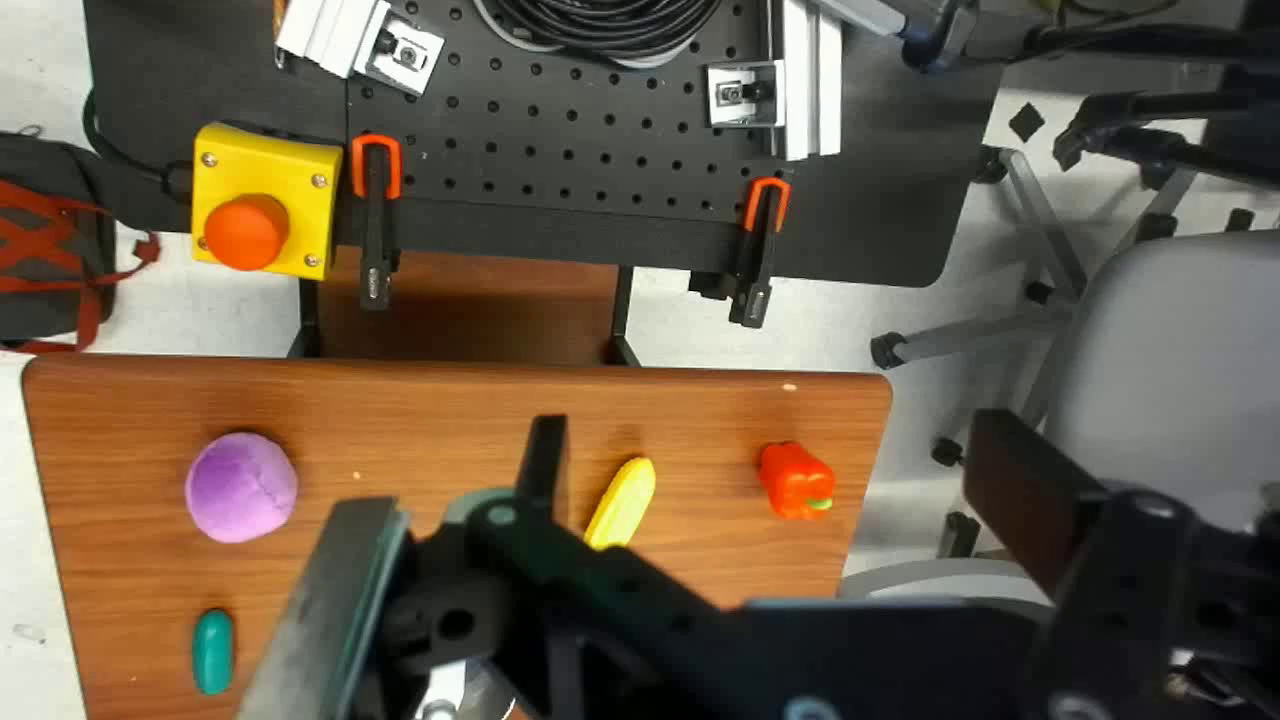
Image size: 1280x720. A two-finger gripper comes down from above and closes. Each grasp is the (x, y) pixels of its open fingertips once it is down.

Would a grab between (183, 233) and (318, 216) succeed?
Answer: Yes

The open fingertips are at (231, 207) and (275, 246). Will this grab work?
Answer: No

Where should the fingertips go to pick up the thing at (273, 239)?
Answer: [[210, 187], [294, 265]]

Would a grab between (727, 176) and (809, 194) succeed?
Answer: No

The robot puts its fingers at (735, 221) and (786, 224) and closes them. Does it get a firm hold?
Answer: Yes

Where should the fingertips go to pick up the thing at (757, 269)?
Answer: [[728, 245], [779, 253]]

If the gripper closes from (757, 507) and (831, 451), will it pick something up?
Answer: Yes

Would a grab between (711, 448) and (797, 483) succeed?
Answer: No

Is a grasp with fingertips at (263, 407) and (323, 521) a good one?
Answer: No

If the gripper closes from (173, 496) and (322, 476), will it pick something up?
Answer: Yes

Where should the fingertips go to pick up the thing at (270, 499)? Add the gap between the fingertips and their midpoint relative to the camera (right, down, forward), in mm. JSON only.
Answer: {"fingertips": [[177, 455], [313, 501]], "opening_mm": 83, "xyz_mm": [-248, 74, 463]}

